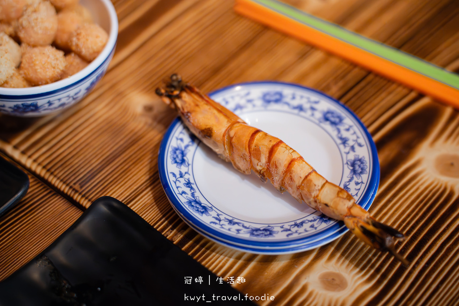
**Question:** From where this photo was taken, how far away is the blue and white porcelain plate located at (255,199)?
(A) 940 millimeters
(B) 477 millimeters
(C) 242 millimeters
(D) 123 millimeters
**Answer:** C

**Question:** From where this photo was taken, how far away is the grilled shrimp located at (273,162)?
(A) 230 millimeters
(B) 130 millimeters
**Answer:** A

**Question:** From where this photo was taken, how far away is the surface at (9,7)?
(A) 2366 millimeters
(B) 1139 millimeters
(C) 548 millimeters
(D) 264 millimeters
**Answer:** D

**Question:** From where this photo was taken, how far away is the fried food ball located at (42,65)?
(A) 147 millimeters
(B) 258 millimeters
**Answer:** B

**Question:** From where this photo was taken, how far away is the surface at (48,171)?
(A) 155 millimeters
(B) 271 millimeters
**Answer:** B

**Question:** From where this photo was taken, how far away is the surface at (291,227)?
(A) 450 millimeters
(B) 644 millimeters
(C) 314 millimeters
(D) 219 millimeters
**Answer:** D

